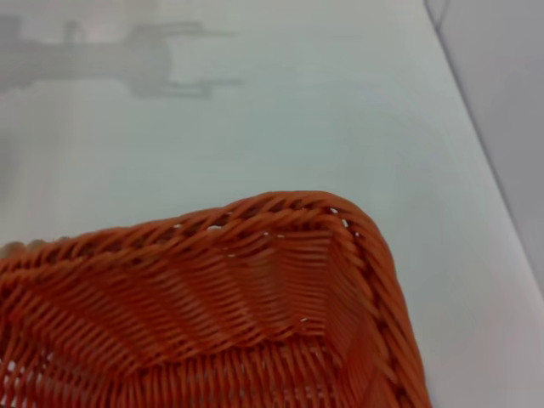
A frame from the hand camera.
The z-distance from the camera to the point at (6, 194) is 35.6 centimeters.
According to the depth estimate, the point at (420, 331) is 31.9 centimeters from the camera.
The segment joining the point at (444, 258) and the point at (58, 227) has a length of 26.0 centimeters.
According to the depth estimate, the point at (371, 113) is 42.2 centimeters from the camera.
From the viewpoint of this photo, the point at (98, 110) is 40.3 centimeters away.
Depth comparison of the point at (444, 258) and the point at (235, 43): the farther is the point at (235, 43).
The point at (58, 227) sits 34.4 centimeters from the camera.
